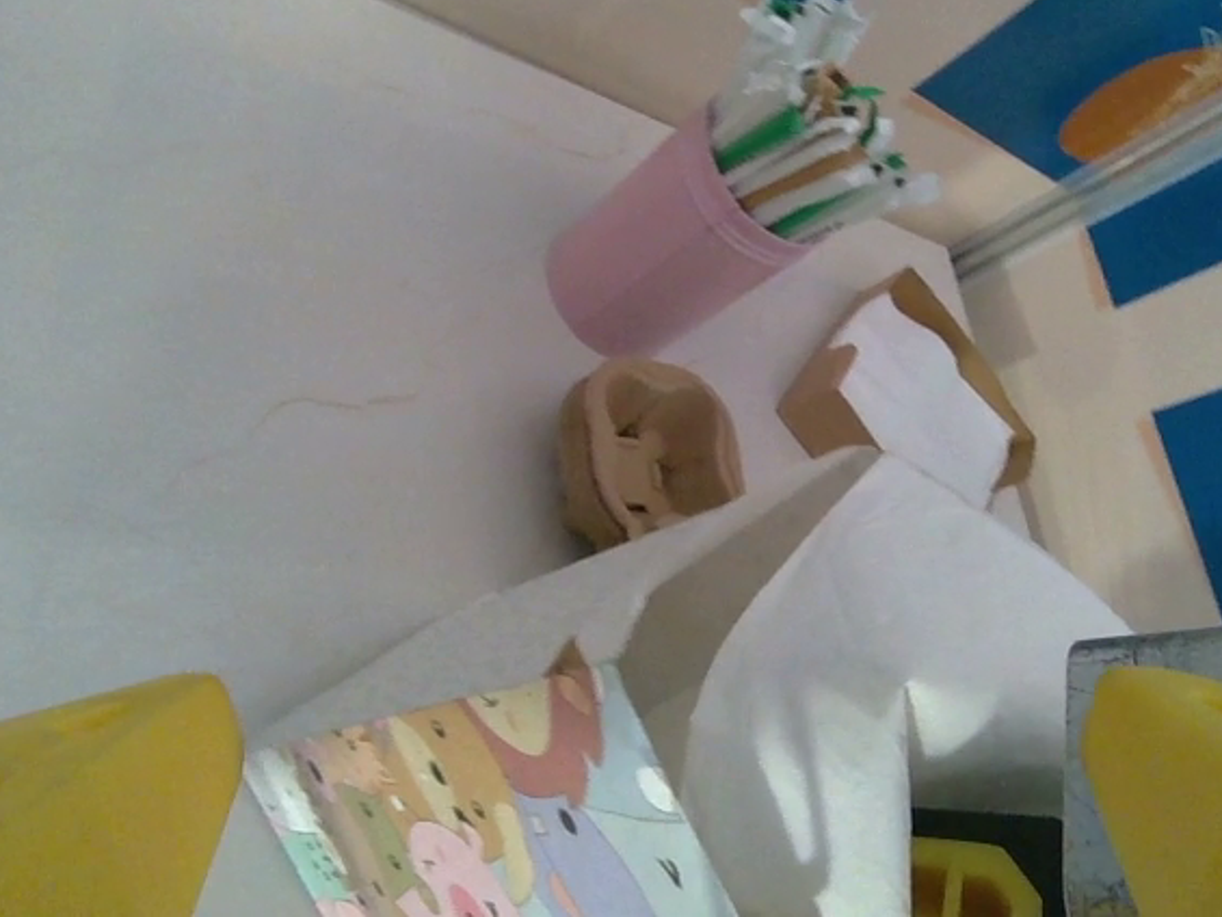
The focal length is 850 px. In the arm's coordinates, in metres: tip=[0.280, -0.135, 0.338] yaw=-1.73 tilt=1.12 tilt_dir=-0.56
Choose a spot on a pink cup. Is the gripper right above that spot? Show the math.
Pink cup: pixel (667, 251)
Spot straight below the gripper: (111, 840)
Error right in the image ≈ 0.178 m
Error up in the image ≈ 0.297 m
Image right, in the arm's axes = (cos(yaw), sin(yaw)) = (cos(-1.73), sin(-1.73)) = (-0.159, -0.987)
Image up, in the arm's axes = (-sin(yaw), cos(yaw)) = (0.987, -0.159)
Move = error right × image right + error up × image up = 0.178 × (-0.159, -0.987) + 0.297 × (0.987, -0.159) = (0.265, -0.223) m
Target = tip + move = (0.280, -0.135) + (0.265, -0.223) = (0.545, -0.358) m
Length of the move = √(0.265² + (-0.223)²) = 0.346 m
Lined up (within 0.02 m)? 0.346 ≥ 0.02, so no
